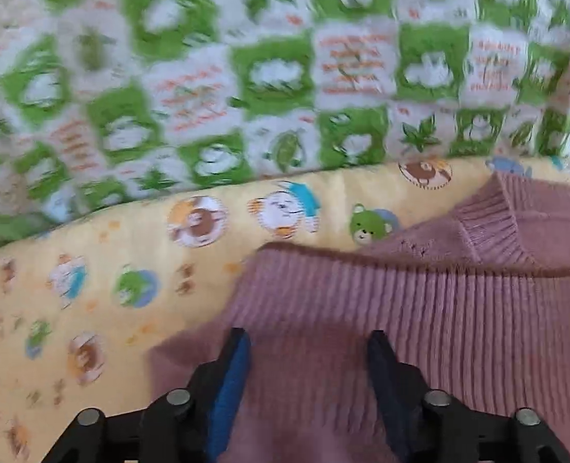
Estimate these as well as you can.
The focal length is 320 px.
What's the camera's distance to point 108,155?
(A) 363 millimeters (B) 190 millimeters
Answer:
(B) 190 millimeters
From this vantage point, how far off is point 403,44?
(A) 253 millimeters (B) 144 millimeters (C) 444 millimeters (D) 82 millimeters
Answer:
(B) 144 millimeters
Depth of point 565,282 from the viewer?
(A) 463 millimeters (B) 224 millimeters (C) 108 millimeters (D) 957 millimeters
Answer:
(C) 108 millimeters
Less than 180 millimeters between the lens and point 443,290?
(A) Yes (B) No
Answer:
(A) Yes
